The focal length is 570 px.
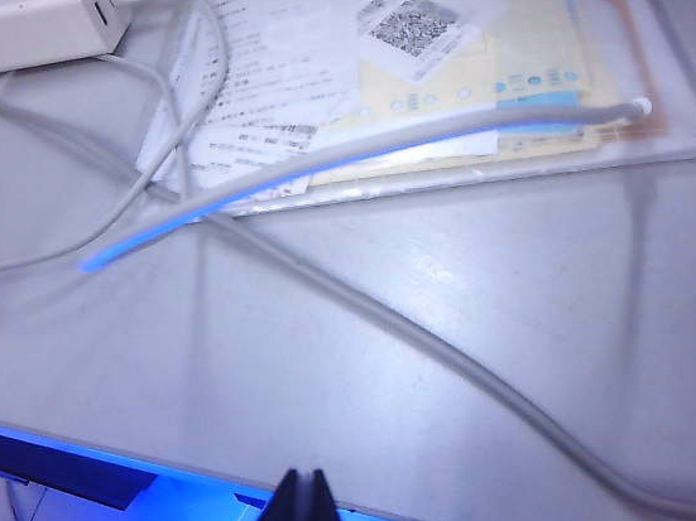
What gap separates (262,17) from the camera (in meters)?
0.271

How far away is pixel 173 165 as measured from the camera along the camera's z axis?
23.7 centimetres

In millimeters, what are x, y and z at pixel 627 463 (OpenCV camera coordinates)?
(72, 52, 148)

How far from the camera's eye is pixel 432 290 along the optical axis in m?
0.187

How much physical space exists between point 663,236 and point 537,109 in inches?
2.37

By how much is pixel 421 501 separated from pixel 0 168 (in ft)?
0.778

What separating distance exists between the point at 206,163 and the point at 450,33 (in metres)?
0.113

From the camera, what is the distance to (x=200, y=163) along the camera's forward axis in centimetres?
23.3

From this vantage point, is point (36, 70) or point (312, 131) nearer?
point (312, 131)

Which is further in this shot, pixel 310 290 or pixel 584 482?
pixel 310 290

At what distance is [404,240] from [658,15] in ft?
0.463

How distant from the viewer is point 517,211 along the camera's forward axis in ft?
0.639

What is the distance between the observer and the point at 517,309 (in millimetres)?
177

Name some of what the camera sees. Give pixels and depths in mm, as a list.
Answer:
- table (413, 424): 165 mm

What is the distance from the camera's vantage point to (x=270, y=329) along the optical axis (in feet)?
0.631

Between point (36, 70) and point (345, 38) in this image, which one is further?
point (36, 70)

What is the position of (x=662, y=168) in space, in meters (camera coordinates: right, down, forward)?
(0.105, -0.031, 0.191)

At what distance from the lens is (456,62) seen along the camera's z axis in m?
0.225
